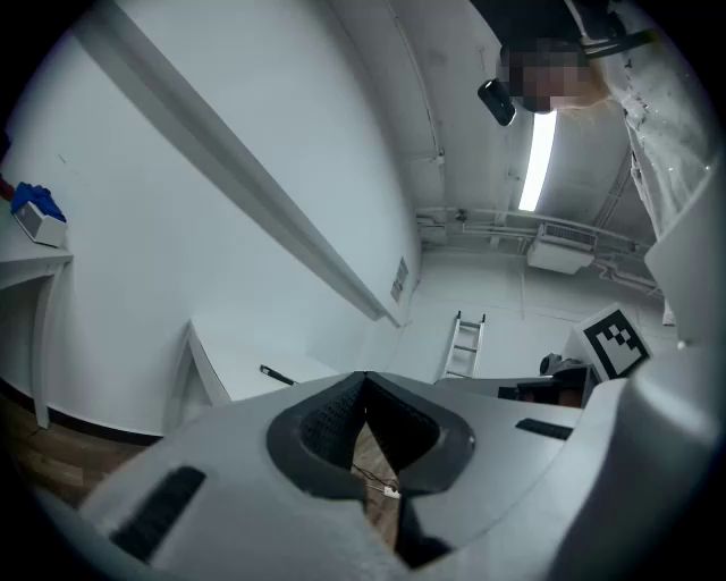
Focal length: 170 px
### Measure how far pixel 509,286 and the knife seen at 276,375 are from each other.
About 3.00 meters.

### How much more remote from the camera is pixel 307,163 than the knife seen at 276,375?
Pixel 307,163 sits 0.20 meters further back.

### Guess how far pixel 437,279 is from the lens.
2.71 meters.

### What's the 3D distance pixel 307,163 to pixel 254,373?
I'd say 1.00 meters.

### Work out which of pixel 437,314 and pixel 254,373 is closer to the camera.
Pixel 254,373 is in front.

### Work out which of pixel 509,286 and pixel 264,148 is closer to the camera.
Pixel 264,148, by the look of it.

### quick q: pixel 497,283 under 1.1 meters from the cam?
No

